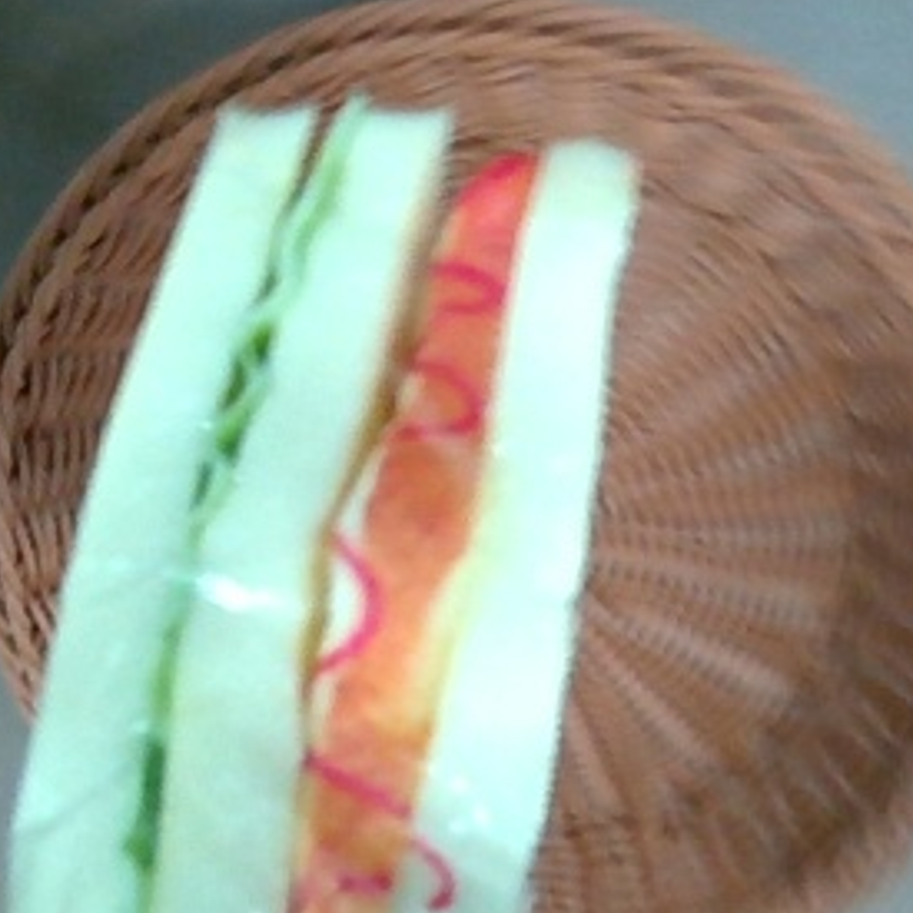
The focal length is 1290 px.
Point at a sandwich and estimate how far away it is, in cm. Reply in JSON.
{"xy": [300, 735], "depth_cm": 11.4}
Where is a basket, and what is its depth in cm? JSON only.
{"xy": [815, 542], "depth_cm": 37.4}
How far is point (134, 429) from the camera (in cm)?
12.7
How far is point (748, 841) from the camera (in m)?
0.388
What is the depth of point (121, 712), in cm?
11.6
